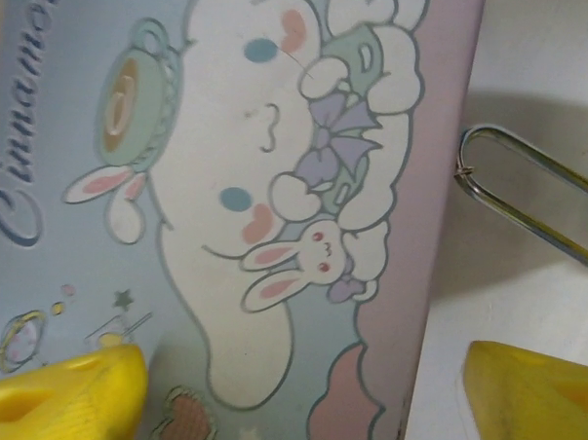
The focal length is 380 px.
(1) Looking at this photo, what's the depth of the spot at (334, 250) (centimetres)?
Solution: 8.1 centimetres.
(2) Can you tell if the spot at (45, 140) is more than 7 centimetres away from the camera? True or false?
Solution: True.
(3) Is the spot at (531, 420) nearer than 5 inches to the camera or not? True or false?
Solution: True.
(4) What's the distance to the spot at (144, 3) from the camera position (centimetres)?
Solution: 9.5 centimetres.
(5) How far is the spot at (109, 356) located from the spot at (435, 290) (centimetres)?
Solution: 11.3 centimetres.
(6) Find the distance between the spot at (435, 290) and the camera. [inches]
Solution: 5.7 inches.
